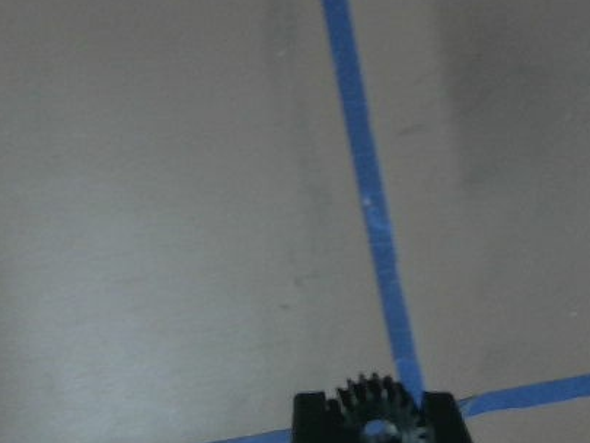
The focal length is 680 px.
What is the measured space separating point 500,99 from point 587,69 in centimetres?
3.5

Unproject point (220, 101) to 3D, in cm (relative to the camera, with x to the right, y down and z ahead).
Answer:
(-2.9, -4.6, 26.1)

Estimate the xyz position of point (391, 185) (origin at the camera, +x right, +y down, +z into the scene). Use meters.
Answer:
(0.038, -0.014, 0.266)

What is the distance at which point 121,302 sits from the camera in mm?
281

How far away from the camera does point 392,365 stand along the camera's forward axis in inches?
11.17

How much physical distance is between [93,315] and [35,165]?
0.065m

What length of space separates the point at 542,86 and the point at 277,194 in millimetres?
111

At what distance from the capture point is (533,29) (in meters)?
0.251

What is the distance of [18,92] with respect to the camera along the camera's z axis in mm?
263

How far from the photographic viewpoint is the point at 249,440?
0.293 metres

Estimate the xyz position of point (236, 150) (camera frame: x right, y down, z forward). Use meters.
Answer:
(-0.023, -0.028, 0.265)

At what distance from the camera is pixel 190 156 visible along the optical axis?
26.6 centimetres

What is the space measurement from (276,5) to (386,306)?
5.01 inches

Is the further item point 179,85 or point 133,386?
point 133,386

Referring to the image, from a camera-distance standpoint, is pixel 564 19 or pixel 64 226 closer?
pixel 564 19

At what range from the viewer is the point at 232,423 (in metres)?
0.292

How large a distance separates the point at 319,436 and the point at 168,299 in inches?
6.16

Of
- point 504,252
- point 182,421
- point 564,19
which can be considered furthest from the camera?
point 182,421

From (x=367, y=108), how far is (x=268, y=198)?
0.053m

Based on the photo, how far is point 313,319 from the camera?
0.919 feet

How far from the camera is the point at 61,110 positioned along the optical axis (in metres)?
0.264

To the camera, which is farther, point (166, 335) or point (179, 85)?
point (166, 335)

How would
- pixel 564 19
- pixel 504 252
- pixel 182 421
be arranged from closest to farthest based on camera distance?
pixel 564 19 < pixel 504 252 < pixel 182 421
